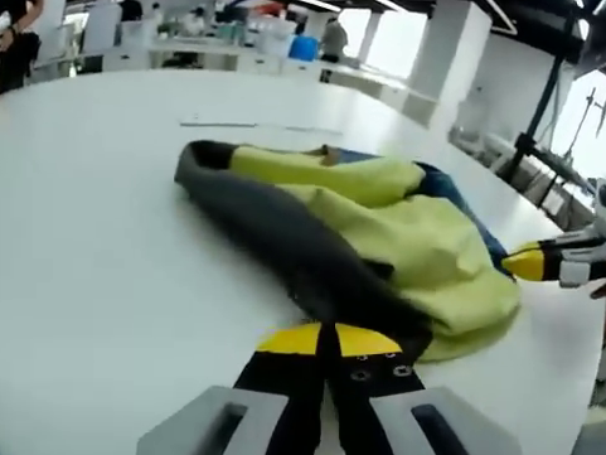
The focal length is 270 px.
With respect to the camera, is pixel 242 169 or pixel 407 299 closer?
pixel 407 299

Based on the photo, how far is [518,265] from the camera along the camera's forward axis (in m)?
0.195

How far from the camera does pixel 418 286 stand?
0.537 ft

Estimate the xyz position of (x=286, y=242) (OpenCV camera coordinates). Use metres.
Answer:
(-0.010, 0.009, 0.165)

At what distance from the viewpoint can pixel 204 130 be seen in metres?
0.359

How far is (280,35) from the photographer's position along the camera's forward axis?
6.359 ft

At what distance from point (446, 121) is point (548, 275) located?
175.00 inches

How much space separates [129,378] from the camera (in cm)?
10.3

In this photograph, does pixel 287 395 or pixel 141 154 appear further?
pixel 141 154

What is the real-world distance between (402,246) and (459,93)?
4622 mm

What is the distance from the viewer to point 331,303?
141 mm

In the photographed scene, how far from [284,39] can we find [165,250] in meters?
2.463

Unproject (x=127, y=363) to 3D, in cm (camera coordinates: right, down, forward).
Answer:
(-9.7, 7.5, 11.0)

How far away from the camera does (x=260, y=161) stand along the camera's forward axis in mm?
246

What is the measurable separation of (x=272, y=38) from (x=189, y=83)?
1856mm

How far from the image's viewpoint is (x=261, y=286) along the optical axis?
6.96 inches

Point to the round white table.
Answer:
(63, 256)

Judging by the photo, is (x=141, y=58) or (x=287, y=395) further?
(x=141, y=58)
